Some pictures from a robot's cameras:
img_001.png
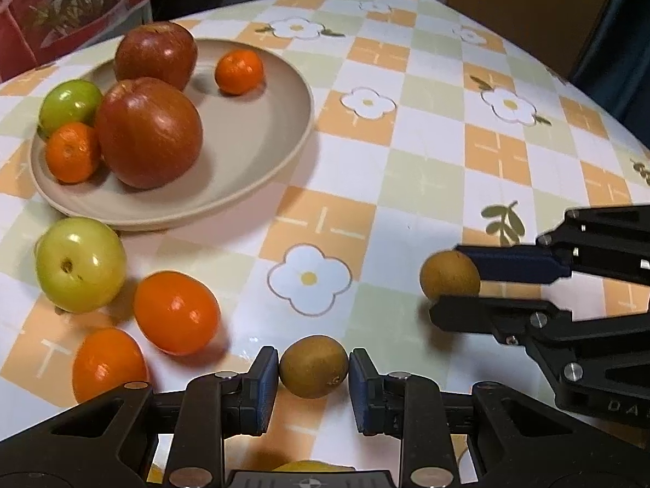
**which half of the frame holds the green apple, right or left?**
Left

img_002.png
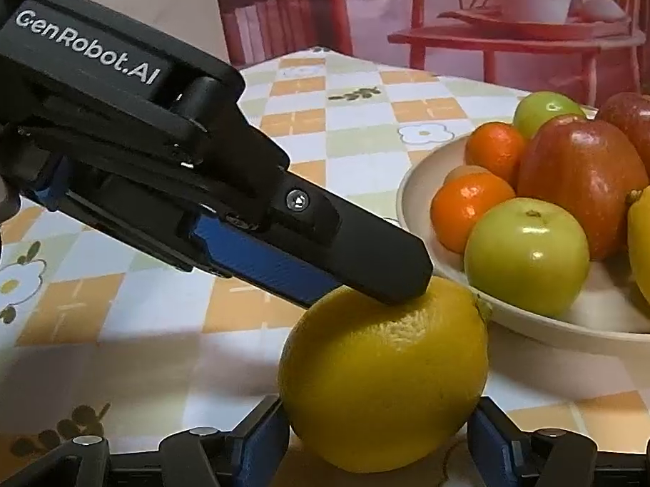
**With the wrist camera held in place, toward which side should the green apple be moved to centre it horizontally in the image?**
Left

